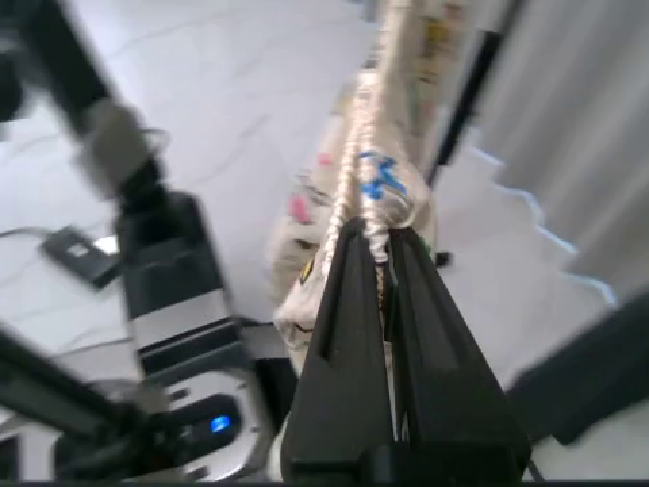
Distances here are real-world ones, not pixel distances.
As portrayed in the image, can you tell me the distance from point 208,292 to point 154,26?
1.75 metres

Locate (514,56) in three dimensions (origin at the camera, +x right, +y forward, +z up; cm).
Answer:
(64.2, 144.3, 63.3)

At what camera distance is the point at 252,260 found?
127.6 centimetres

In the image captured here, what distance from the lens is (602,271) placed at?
1304 millimetres

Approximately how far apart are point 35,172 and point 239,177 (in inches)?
24.45

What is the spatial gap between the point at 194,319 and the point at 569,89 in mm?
1267

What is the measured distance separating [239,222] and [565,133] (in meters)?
1.06

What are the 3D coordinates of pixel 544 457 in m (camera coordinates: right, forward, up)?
(0.524, 1.012, -0.512)

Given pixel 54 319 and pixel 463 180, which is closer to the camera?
pixel 54 319

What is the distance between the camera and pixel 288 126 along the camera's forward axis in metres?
1.66

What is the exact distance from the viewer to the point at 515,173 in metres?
1.53

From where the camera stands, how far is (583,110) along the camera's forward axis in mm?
1269

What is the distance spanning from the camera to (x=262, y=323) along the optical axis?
1.15 meters

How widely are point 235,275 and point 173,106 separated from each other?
30.95 inches

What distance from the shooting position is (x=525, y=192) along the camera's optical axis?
154.3cm

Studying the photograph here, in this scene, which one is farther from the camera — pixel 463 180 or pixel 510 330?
pixel 463 180

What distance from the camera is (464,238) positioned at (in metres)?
1.42

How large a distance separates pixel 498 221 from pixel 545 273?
9.30 inches

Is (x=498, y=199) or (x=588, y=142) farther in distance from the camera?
(x=498, y=199)

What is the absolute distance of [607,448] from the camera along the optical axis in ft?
3.40

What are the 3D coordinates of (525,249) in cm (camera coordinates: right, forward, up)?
(66.0, 140.8, -2.0)
